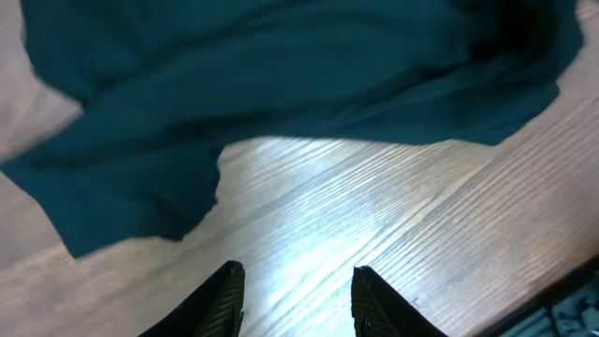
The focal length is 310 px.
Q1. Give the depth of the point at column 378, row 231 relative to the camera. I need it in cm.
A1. 34.4 centimetres

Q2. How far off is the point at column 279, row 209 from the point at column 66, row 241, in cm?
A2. 20.1 centimetres

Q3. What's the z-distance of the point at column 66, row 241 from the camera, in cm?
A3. 28.0 centimetres

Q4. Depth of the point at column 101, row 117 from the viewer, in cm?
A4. 26.2 centimetres

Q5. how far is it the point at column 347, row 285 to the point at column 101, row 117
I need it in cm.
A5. 30.1 centimetres

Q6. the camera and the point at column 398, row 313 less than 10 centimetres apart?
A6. Yes

